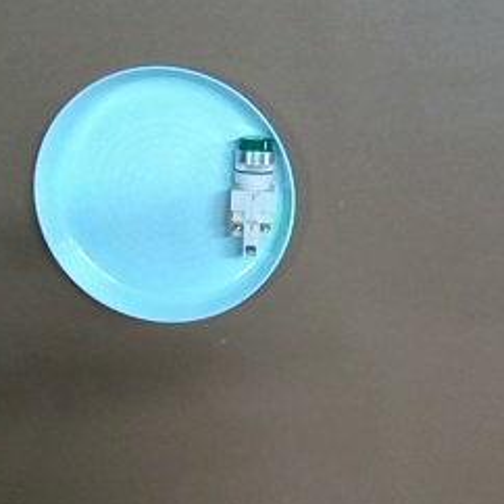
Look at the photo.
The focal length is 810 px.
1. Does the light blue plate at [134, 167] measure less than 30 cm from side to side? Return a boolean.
true
